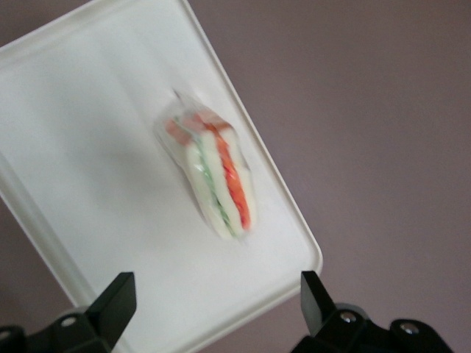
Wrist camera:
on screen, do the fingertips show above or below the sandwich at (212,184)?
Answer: Below.
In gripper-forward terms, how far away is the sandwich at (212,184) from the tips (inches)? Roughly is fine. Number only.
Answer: 4
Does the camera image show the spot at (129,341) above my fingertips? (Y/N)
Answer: N.
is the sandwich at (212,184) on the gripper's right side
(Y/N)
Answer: N.
